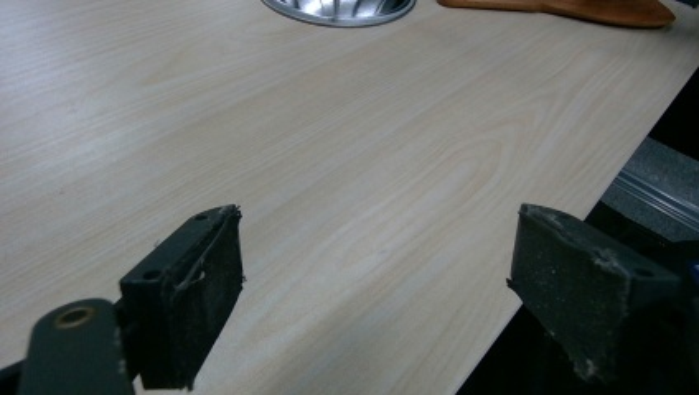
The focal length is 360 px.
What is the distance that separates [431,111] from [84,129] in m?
0.203

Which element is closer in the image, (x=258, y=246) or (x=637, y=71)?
(x=258, y=246)

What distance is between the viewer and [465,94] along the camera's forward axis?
250mm

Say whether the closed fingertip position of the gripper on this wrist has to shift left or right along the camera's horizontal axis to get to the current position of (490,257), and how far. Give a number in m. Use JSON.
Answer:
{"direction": "right", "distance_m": 0.057}

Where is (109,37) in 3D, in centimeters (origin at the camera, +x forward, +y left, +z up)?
(25.2, 17.1, 11.5)

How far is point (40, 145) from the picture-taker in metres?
0.185

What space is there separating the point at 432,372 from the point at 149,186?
6.04 inches

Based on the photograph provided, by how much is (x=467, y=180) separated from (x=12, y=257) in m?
0.213

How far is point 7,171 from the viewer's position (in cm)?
17.2

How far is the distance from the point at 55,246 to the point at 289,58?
180 mm

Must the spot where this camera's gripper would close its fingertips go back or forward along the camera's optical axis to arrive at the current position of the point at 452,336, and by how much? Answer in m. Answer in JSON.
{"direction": "forward", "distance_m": 0.030}

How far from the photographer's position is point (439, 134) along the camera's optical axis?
221 mm

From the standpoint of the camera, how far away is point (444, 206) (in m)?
0.186

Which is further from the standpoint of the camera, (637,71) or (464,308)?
(637,71)

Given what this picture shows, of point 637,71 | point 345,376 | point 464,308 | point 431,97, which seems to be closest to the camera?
point 345,376

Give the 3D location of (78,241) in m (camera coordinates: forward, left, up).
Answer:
(0.153, 0.117, -0.019)

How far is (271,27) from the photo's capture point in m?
0.281

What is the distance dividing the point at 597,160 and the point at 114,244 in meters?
0.268

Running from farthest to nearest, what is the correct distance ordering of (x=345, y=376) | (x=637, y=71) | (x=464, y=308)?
(x=637, y=71), (x=464, y=308), (x=345, y=376)

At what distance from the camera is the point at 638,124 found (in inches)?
9.78

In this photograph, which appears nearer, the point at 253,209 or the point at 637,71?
the point at 253,209

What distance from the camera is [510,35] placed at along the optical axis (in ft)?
1.019

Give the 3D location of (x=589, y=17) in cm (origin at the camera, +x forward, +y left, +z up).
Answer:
(33.5, -22.6, 17.1)

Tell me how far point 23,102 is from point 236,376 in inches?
7.97

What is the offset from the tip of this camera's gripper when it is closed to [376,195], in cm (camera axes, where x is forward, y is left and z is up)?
(7.2, -0.4, 0.9)

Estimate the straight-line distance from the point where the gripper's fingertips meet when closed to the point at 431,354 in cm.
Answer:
6.3

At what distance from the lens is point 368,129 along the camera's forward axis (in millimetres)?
217
